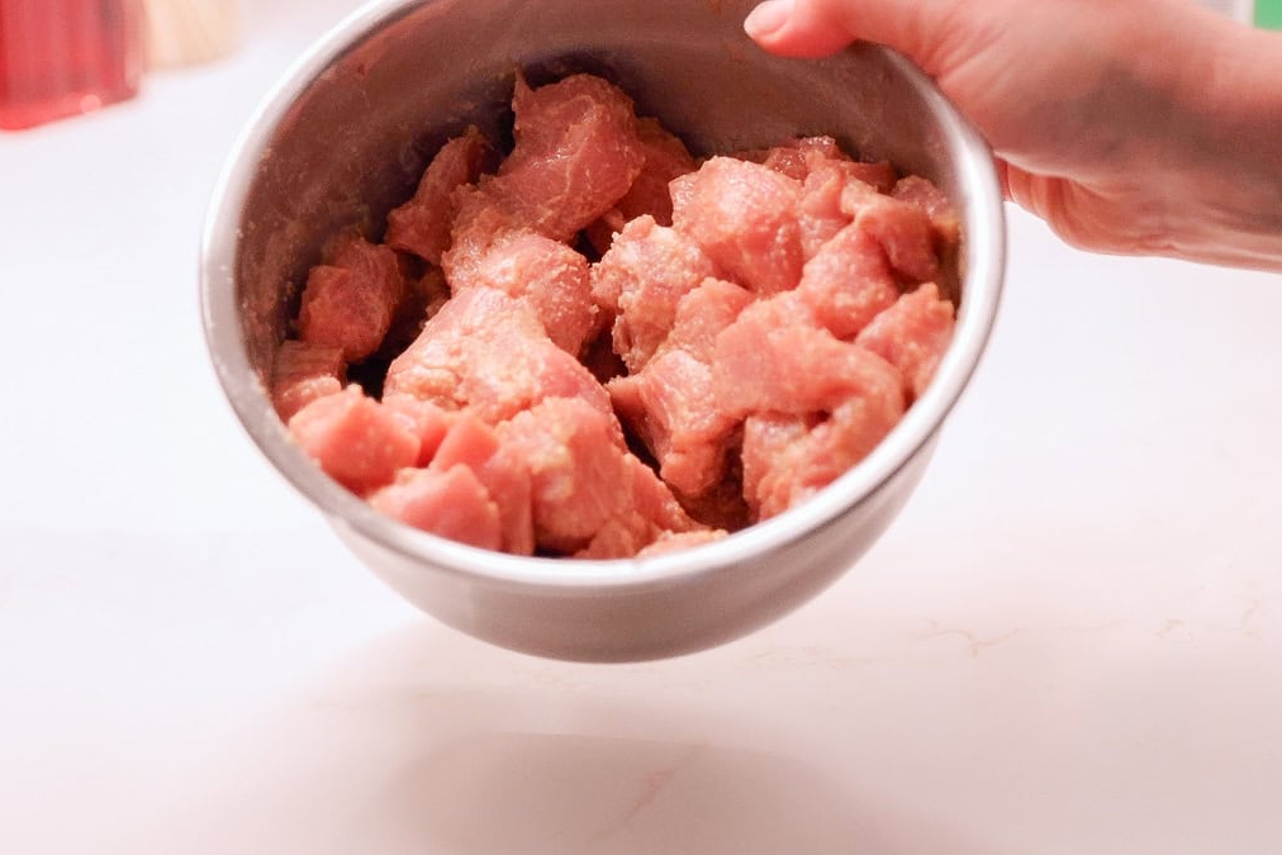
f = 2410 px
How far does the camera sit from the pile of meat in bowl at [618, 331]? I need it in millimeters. approximately 670 millimeters
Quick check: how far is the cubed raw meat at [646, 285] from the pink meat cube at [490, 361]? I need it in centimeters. approximately 5 centimeters
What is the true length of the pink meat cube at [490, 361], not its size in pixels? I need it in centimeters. approximately 5 centimeters
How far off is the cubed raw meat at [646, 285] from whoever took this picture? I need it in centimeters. approximately 66 centimeters
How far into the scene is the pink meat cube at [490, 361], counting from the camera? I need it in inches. approximately 25 inches
